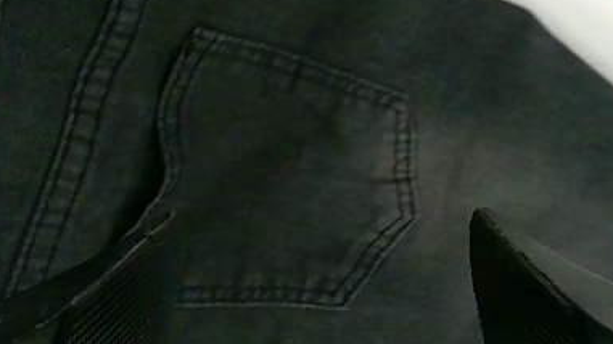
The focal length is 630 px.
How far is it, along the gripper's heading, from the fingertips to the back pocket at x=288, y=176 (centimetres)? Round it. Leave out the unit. 10
